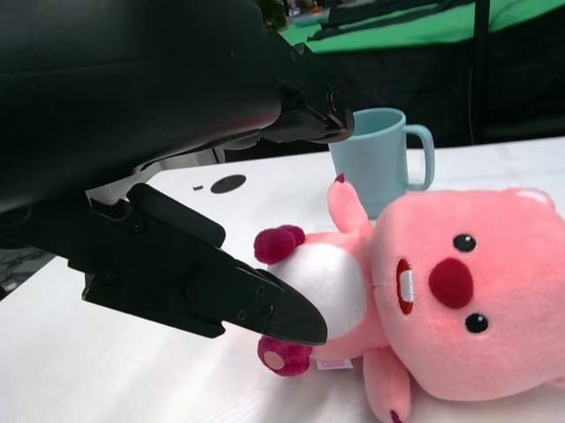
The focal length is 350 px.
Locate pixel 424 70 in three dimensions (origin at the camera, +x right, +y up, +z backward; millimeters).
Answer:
(291, 300, -740)

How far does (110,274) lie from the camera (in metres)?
0.09

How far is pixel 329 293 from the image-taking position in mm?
174

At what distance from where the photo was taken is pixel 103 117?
0.06 metres

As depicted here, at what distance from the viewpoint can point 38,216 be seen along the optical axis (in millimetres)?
75

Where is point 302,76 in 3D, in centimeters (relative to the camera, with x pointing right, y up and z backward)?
(0.5, 4.5, -11.5)

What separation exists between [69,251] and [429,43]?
792mm

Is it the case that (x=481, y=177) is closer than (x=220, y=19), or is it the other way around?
(x=220, y=19)

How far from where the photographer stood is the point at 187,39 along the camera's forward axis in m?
0.07

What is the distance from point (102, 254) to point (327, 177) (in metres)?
0.37

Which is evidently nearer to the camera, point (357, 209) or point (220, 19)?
point (220, 19)

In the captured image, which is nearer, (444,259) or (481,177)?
(444,259)

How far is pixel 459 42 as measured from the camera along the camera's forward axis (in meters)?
0.68

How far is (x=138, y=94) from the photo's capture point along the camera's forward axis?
0.06 meters

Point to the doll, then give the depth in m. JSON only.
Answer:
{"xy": [423, 300], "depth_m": 0.147}

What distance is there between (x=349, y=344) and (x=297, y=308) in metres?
0.08

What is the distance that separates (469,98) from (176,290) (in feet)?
2.62

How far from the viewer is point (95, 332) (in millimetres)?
317
